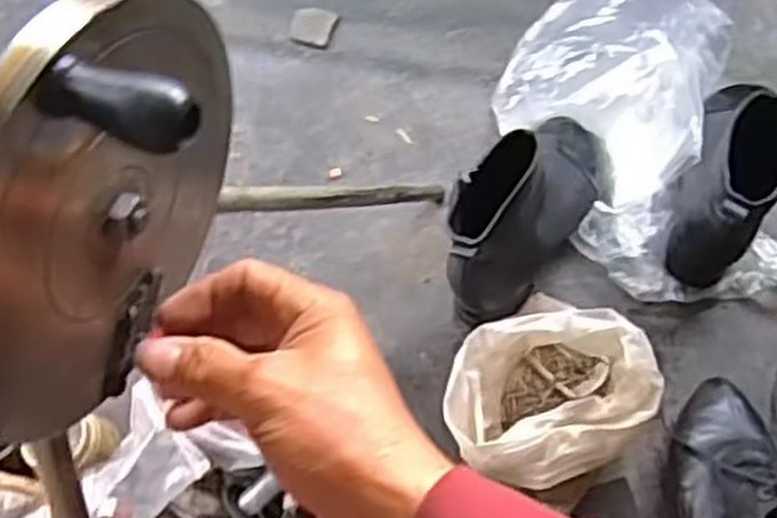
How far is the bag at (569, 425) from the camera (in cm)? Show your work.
Edge pixels: (442, 398), (662, 398)
Physical size: about 16.5 cm
Size in pixels = 662 - 442 = 220 px
Focal length: about 880 px
Depth = focal length * physical size / size in pixels = 880 * 16.5 / 220 = 66.0 cm
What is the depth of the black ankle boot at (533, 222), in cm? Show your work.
Edge pixels: (590, 131), (458, 317)
Physical size: about 19.2 cm
Size in pixels = sqrt((590 - 458)^2 + (317 - 131)^2) = 228 px
Depth = focal length * physical size / size in pixels = 880 * 19.2 / 228 = 74.1 cm
